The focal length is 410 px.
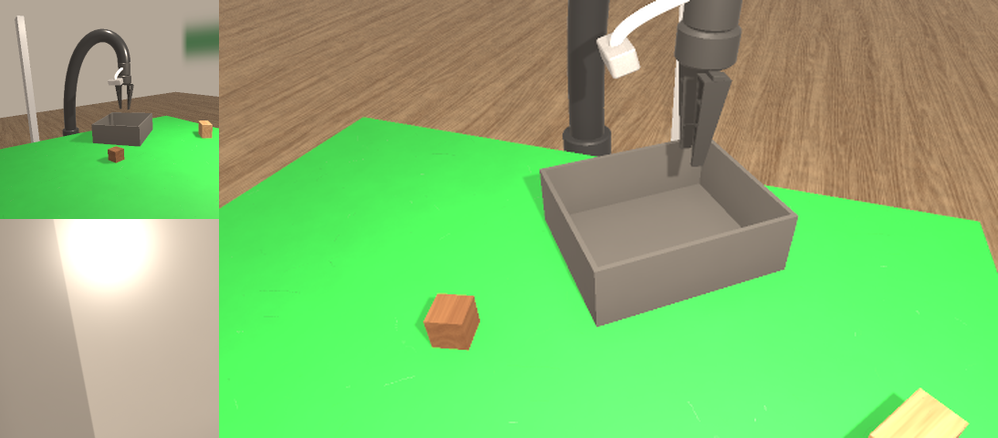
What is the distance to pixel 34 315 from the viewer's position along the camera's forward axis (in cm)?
26.4

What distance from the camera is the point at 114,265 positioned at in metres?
0.26

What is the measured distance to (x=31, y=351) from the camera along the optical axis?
0.27 m

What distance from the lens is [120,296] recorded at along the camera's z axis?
0.857 feet

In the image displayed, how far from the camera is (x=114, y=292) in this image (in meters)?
0.26

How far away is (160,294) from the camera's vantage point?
261 mm

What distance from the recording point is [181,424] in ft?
0.93

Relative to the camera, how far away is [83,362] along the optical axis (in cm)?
27.2
